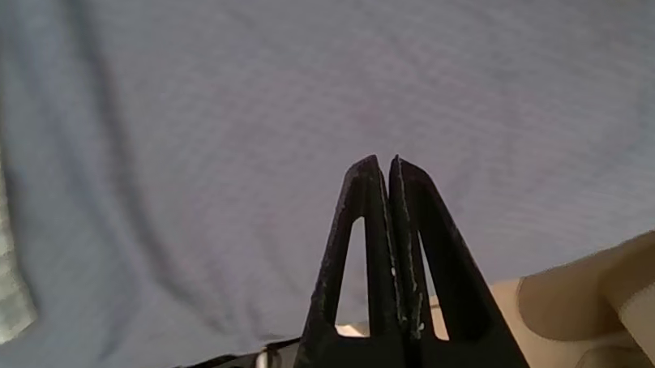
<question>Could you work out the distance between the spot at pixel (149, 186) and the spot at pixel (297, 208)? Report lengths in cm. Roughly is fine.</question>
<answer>7 centimetres</answer>
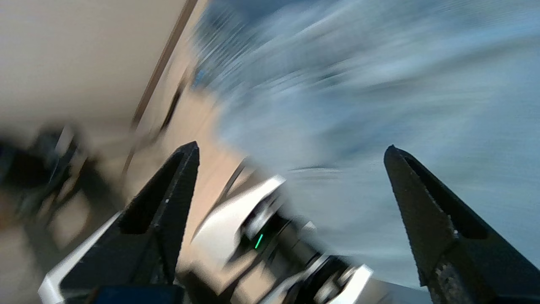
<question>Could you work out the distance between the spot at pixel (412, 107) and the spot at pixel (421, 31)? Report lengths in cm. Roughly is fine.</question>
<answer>6 centimetres</answer>
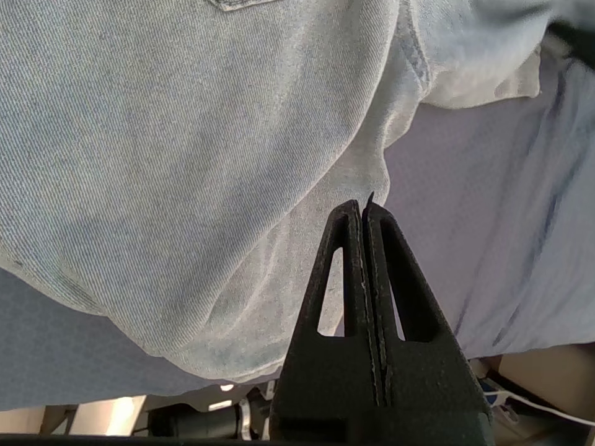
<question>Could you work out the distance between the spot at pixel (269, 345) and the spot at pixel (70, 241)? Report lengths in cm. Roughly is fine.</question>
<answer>14 centimetres</answer>
